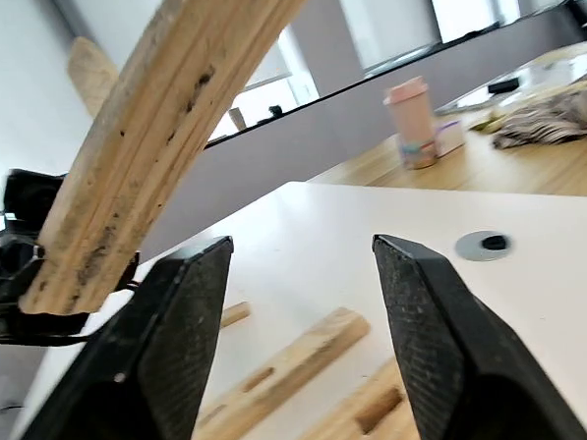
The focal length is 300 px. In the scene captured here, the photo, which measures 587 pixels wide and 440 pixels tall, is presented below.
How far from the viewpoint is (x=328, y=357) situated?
0.267 meters

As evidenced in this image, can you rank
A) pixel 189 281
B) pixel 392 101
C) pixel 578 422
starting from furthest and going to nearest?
pixel 392 101 → pixel 189 281 → pixel 578 422

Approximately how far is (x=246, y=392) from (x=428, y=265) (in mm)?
251

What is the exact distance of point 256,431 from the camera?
236mm

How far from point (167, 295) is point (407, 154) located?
0.698 metres

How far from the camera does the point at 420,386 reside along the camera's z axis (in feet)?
0.217

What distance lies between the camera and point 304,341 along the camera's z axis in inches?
11.28

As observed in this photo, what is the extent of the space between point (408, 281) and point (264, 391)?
9.12 inches

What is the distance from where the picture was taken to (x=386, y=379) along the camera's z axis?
20.3 cm

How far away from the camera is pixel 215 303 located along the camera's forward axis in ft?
0.277

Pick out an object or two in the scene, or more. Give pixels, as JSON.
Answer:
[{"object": "raised leg", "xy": [163, 137]}]

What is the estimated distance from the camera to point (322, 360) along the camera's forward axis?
266 millimetres

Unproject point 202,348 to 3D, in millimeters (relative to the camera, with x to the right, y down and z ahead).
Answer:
(-23, 32, 74)

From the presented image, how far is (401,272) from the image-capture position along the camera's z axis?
0.249 feet

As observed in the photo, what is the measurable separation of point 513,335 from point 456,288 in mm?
13

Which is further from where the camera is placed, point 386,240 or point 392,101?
point 392,101

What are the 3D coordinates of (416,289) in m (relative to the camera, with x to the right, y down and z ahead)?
(0.028, 0.016, 0.067)

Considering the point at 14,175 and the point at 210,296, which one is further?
the point at 14,175
